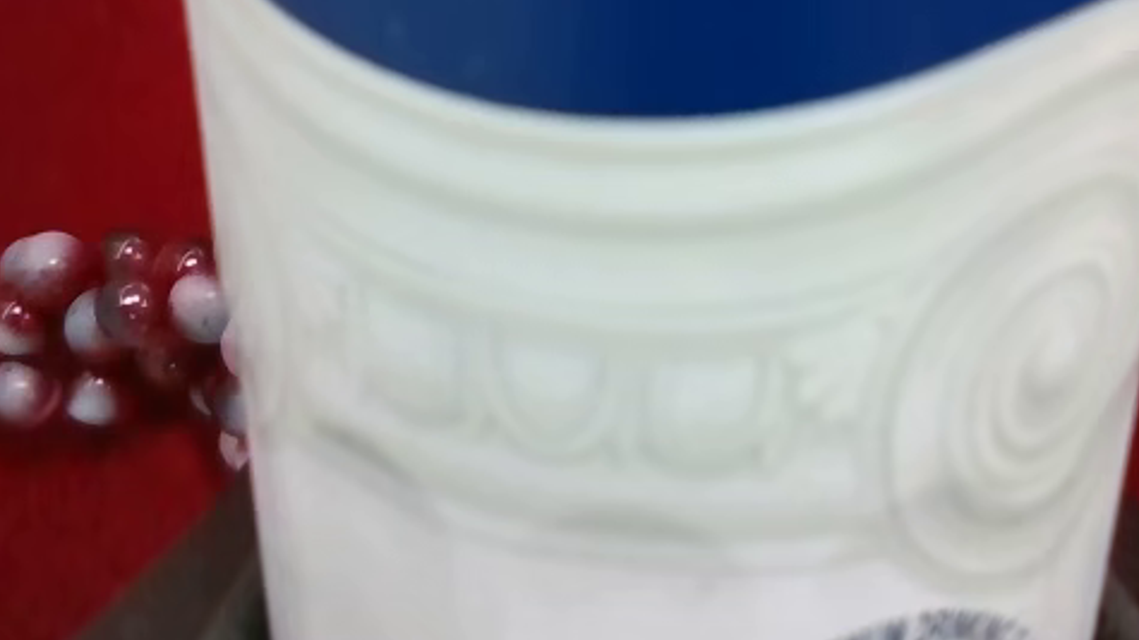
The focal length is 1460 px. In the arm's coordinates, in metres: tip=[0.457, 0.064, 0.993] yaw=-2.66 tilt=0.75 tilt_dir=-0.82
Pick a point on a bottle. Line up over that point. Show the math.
Bottle: at (547, 63)
Where the gripper would land: (887, 578)
Error right in the picture ≈ 0.011 m (measured parallel to the ground, though from here the point appears left of the landing spot)
Error up in the picture ≈ 0.014 m
Picture right, in the arm's axes = (cos(yaw), sin(yaw)) = (cos(-2.66), sin(-2.66)) = (-0.886, -0.463)
Picture up, in the arm's axes = (-sin(yaw), cos(yaw)) = (0.463, -0.886)
Move = error right · picture right + error up · picture up = 0.011 · (-0.886, -0.463) + 0.014 · (0.463, -0.886) = (-0.003, -0.017) m
Target = tip + move = (0.457, 0.064) + (-0.003, -0.017) = (0.454, 0.047) m
Length of the move = √((-0.003)² + (-0.017)²) = 0.017 m
Lined up before the move (within 0.02 m)? 0.017 < 0.02, so yes
